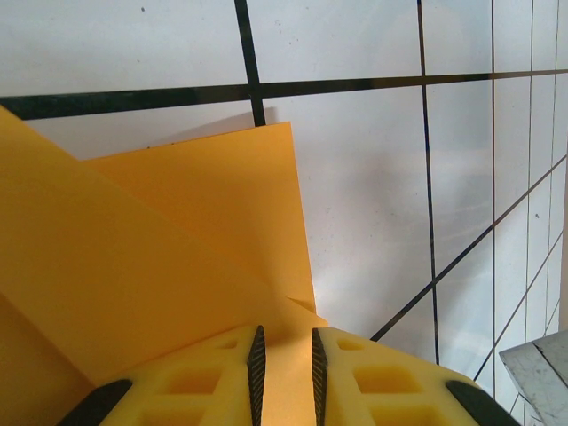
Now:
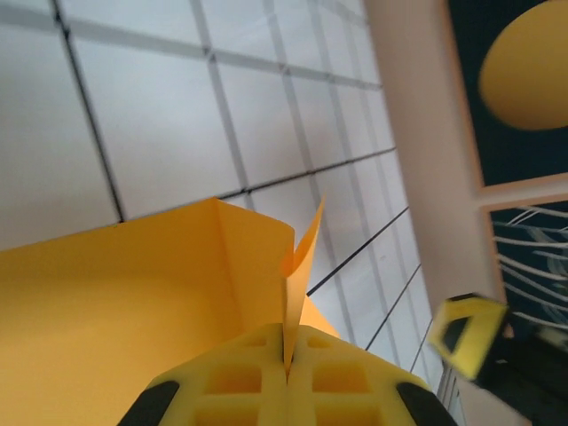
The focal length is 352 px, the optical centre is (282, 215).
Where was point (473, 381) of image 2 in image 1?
out of view
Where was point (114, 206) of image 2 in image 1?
[242, 48]
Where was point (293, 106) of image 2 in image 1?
out of view
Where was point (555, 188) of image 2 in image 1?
out of view
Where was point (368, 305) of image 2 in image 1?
[514, 275]
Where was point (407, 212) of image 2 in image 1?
[563, 164]
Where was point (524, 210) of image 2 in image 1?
out of view
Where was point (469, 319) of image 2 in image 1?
out of view
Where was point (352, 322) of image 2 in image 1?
[497, 295]
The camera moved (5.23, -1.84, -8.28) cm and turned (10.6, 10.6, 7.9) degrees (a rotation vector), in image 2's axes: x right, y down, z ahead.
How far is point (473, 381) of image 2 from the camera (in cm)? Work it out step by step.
Same point in image 1: out of view, so can't triangulate
Estimated depth: about 24.4 cm
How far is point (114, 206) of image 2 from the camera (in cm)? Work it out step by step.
Same point in image 1: (242, 48)
Lens distortion: small
Without the rotation = (242, 48) rotated by (-10.6, -10.6, -7.9) degrees = (161, 128)
Disparity in y = 128 - 206 = -78 px
Pixels from centre = 128 - 215 = -87 px
Depth = (focal length * move down - pixels from centre * move ahead) / disparity = (352 * (-1.84) - (-87) * (-8.28)) / (-78) = (-647.68 - 720.36) / (-78) = -1368.04 / (-78) = 17.5 cm
